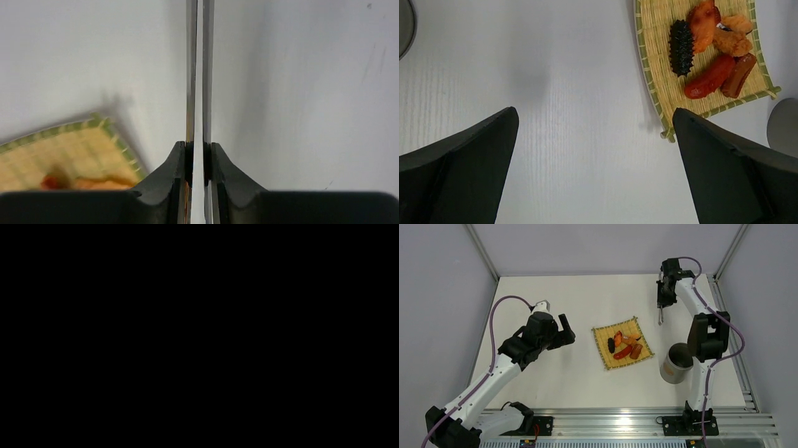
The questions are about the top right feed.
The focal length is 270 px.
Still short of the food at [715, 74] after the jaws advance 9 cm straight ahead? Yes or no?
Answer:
Yes
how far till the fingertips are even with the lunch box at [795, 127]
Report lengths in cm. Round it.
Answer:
13
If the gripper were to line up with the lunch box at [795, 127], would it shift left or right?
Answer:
right
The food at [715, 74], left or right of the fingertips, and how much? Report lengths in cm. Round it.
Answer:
right by 16
